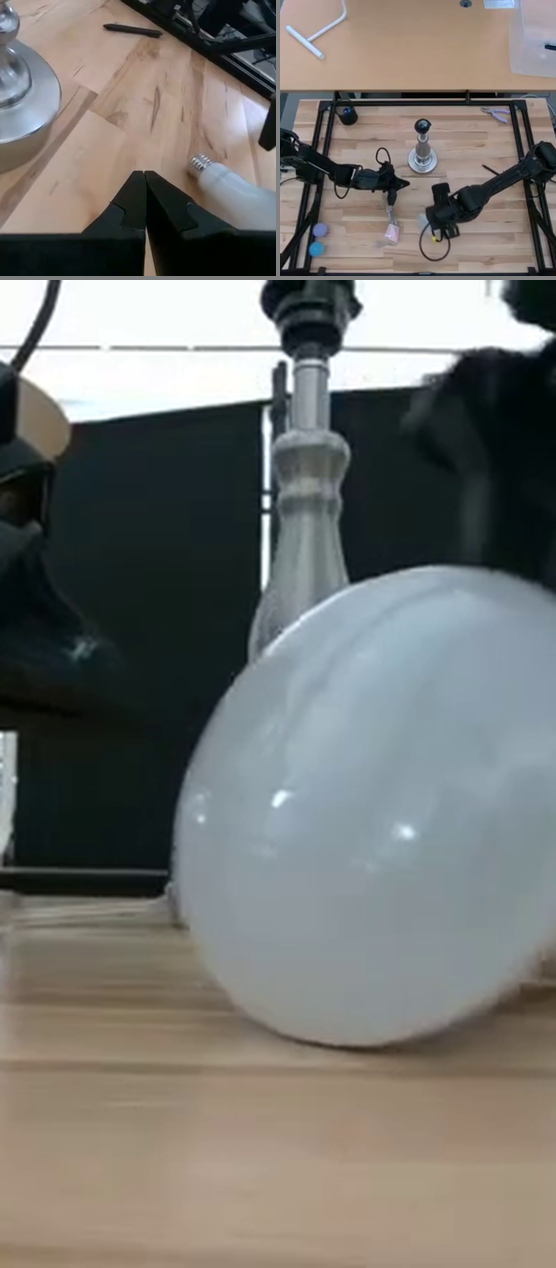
To line the gripper up with the lightbulb at (x=257, y=203), it needs to move 4.0 in right.
For the fingertips to be even with the lightbulb at (x=257, y=203), the arm must advance 3.0 in.
